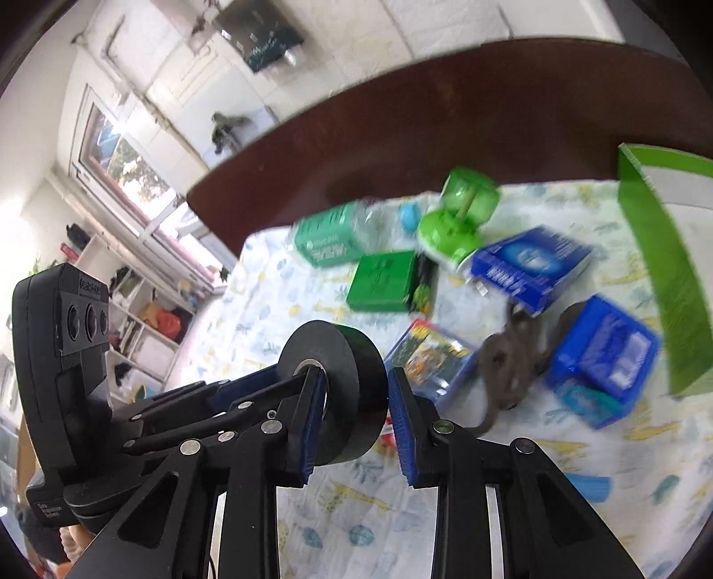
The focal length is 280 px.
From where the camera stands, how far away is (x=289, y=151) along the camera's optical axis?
0.890 ft

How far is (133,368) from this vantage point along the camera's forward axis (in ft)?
5.160

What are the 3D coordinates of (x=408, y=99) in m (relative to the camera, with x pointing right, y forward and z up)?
(0.048, 0.190, 0.180)

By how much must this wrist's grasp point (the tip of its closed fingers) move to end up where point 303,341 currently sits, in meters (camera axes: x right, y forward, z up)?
(-0.027, 0.007, 0.018)

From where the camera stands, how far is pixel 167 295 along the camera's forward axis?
6.130ft

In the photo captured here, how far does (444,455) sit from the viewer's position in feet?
0.222

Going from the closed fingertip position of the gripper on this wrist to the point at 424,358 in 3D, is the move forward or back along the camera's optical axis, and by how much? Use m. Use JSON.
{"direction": "forward", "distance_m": 0.054}

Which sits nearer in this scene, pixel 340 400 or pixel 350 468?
pixel 340 400

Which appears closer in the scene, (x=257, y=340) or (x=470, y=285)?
(x=470, y=285)

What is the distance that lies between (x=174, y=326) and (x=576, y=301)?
241.2 centimetres

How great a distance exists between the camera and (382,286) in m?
0.239

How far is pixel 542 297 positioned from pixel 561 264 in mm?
42

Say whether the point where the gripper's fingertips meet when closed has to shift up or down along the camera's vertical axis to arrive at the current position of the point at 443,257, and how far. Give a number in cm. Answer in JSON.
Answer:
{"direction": "up", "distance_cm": 7.4}

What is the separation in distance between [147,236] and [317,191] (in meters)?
1.939

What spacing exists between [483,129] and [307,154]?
187 mm

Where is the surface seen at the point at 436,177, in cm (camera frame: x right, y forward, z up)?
(8.3, 25.1, 12.9)

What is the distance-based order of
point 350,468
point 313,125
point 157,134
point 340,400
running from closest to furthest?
1. point 340,400
2. point 350,468
3. point 313,125
4. point 157,134

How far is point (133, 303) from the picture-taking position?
1606 mm

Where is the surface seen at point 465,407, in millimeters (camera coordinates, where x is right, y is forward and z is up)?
(74, 164, -69)

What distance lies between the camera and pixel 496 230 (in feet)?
0.753

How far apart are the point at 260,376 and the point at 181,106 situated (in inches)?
42.54

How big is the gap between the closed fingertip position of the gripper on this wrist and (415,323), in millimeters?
90

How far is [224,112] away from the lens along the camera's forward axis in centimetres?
68.0

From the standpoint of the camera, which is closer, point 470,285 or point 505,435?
point 505,435

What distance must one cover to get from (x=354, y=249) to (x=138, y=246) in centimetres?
214.5

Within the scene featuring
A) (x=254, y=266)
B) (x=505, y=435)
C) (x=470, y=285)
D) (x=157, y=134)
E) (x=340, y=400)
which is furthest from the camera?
(x=157, y=134)

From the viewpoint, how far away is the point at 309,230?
0.287 meters
